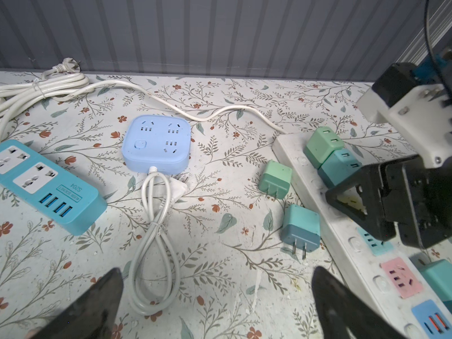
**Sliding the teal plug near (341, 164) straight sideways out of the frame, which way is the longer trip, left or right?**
left

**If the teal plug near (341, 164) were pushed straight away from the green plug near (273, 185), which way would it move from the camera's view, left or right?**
right

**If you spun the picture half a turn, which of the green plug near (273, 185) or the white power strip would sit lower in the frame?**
the green plug

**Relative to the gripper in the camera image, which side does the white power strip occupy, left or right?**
right

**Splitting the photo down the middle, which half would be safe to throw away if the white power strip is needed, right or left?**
left

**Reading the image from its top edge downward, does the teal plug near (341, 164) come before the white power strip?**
yes

